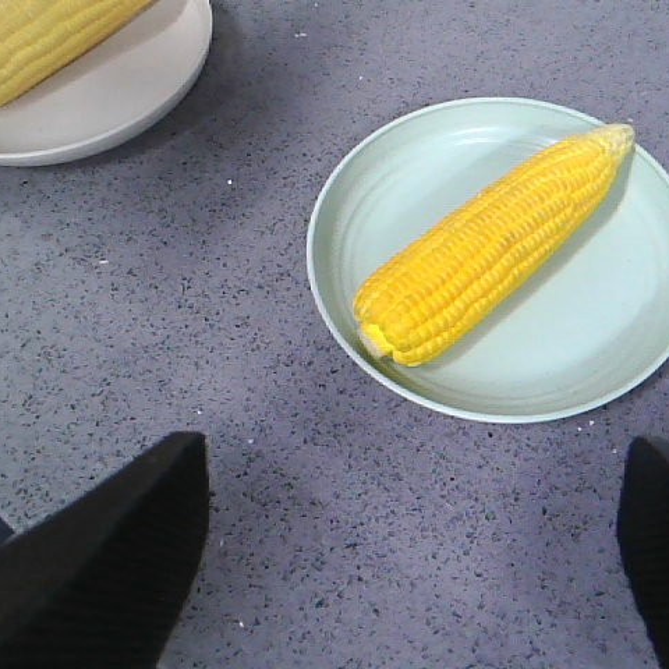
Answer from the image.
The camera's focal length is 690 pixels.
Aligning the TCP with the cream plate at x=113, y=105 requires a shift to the left.
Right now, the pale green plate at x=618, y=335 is 0.216 meters from the gripper tips.
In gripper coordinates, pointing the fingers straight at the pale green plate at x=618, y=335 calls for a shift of 0.092 meters right and 0.053 meters down.
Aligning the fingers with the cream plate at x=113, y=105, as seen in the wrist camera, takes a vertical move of 0.038 meters up.
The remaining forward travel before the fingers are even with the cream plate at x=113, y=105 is 0.312 meters.
